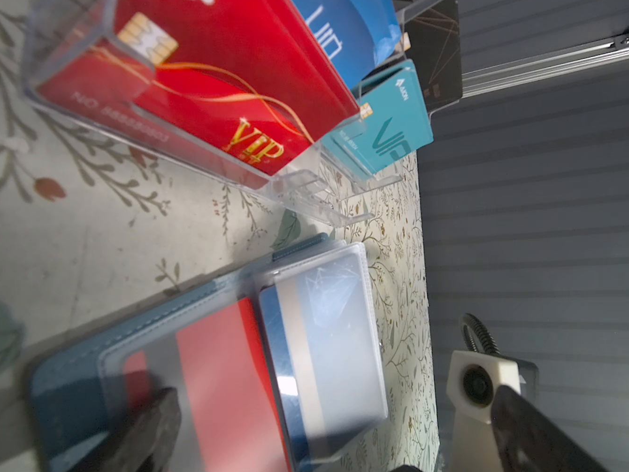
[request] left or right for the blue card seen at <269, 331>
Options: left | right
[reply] left
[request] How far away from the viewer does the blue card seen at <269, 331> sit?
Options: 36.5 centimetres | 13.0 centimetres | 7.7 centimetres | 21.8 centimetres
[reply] 13.0 centimetres
